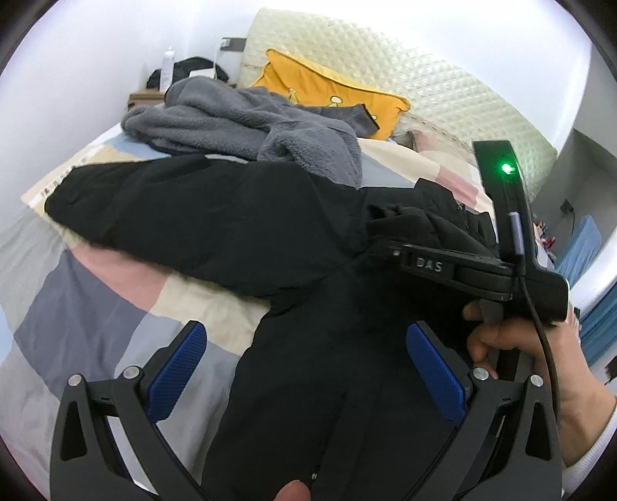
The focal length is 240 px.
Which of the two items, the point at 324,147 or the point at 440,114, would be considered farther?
the point at 440,114

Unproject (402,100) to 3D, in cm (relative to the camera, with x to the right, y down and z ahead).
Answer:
(38.6, -61.7, 75.0)

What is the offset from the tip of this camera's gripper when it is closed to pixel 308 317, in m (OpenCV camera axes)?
(0.003, 0.025, 0.088)

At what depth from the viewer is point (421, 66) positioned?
2.278 ft

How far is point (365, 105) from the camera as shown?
69.8 cm

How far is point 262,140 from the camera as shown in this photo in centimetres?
42.3

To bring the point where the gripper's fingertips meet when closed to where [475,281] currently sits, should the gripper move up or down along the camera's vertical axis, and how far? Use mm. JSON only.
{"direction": "up", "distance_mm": 20}

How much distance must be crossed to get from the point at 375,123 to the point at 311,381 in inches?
30.96

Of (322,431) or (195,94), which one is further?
(195,94)

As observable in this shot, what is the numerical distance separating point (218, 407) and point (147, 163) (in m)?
0.327

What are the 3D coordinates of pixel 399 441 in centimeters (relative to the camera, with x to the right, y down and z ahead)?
(7.2, 14.4, 13.0)

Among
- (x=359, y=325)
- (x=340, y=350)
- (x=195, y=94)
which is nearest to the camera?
(x=340, y=350)

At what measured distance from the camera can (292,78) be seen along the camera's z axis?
0.751 meters

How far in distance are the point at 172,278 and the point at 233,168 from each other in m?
0.162

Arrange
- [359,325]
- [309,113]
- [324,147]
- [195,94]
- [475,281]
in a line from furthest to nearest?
1. [309,113]
2. [195,94]
3. [324,147]
4. [359,325]
5. [475,281]

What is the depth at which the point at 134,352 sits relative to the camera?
0.519 feet

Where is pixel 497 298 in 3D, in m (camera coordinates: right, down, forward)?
(0.099, 0.023, 0.091)

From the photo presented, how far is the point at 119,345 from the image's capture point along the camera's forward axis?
157 millimetres

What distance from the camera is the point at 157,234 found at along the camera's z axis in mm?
217

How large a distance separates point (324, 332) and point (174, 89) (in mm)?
712

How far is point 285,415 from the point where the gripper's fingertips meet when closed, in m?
0.079

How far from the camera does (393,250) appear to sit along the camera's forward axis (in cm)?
19.0

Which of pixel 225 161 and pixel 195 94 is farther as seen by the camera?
pixel 195 94

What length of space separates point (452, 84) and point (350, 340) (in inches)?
45.18

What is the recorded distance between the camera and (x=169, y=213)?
228 millimetres

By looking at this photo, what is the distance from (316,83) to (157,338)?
0.961m

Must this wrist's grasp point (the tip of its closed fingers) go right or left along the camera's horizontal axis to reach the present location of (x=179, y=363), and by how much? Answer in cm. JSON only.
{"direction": "left", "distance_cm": 5.1}
